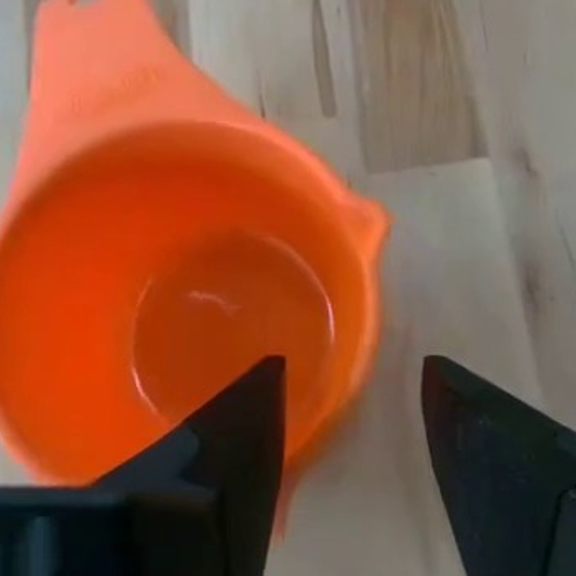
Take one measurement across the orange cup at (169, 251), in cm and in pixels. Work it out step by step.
Real size ~ 8.2 cm
Endpoints: (0, 214), (378, 298)
Size in the image = sqrt((378 - 0)**2 + (298 - 214)**2) = 387 px
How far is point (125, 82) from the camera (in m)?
0.121
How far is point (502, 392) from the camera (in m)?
0.088
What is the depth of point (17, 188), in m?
0.116
